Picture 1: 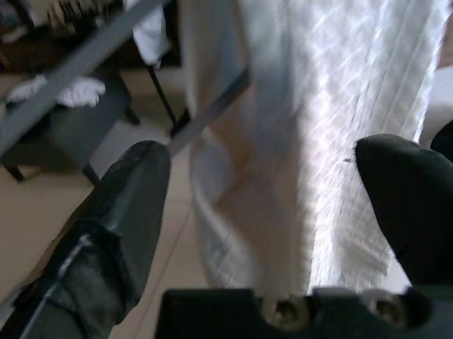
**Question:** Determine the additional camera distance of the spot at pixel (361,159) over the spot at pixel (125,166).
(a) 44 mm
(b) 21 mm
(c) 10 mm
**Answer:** b

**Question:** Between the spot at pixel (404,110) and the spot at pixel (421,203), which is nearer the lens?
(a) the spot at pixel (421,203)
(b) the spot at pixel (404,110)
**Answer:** a

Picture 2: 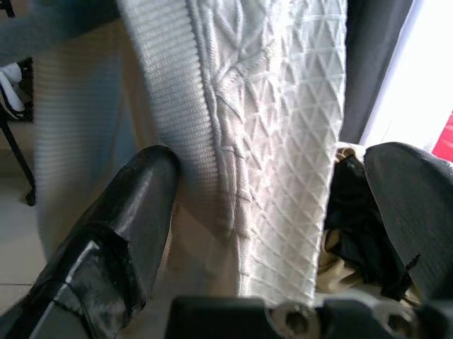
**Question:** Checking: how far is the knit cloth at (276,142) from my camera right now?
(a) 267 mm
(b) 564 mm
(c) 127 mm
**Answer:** c

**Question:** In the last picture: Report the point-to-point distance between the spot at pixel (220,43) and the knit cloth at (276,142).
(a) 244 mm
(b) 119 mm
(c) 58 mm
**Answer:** c

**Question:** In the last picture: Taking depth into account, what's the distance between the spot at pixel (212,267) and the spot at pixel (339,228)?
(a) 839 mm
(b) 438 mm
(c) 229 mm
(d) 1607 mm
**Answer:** b

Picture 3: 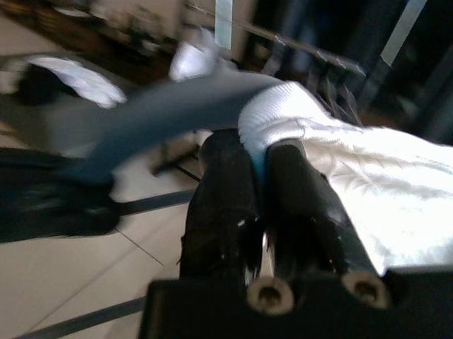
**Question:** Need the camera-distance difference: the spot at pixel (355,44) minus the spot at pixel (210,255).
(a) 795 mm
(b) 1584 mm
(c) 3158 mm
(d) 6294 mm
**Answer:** a

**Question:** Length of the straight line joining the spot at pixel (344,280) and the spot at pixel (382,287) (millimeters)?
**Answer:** 8 mm

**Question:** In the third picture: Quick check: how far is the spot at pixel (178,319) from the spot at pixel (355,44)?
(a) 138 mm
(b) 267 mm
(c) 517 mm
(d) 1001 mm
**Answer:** d

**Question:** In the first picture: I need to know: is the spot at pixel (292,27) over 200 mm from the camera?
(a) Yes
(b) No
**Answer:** b

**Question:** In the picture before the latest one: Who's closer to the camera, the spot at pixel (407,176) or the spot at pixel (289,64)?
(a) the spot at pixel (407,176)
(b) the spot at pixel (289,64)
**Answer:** a

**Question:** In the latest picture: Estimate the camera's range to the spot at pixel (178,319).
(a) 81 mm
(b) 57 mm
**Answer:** b

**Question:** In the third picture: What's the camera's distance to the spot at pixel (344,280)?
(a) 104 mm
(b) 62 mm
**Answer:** b

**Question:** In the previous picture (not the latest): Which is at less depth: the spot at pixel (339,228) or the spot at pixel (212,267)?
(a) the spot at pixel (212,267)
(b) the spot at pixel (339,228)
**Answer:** a

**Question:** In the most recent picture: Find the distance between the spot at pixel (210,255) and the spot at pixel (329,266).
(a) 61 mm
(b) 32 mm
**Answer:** b

